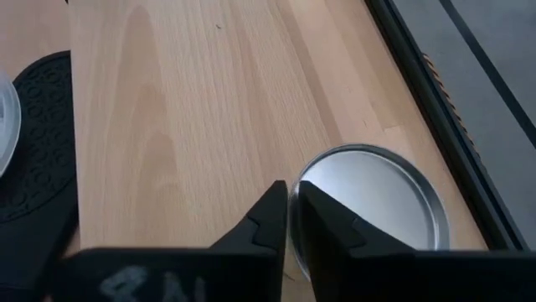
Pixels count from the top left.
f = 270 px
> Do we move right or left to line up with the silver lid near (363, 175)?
From what I can see, right.
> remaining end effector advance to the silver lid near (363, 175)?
It's 0.6 in.
